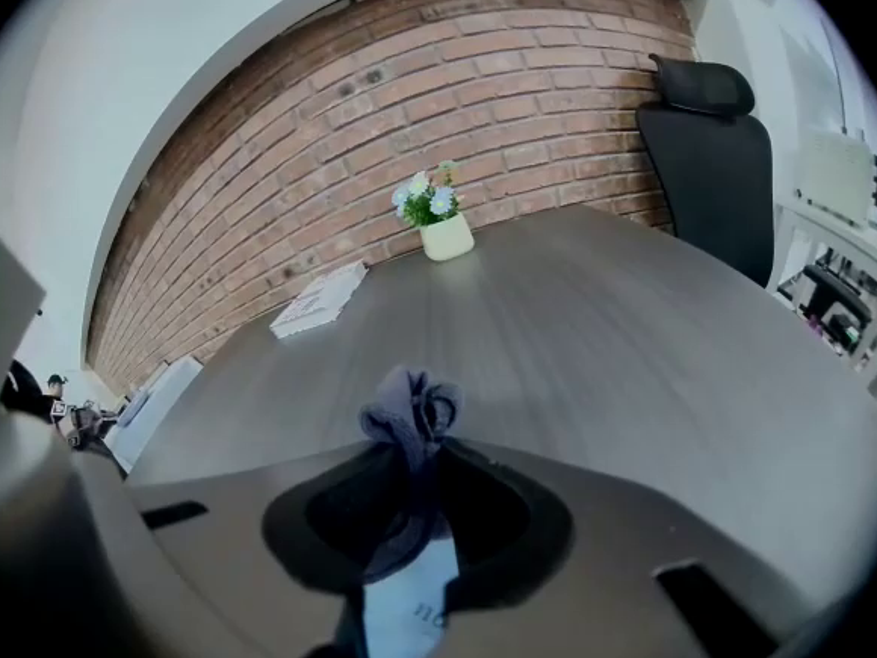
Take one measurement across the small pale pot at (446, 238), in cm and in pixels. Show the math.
Physical size ≈ 10.0 cm
Opposite edges: (424, 247), (469, 230)
Apparent size = sqrt((469 - 424)^2 + (247 - 230)^2) = 48 px
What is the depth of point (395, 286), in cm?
44.5
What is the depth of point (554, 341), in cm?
19.9
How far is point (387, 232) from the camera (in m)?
0.57
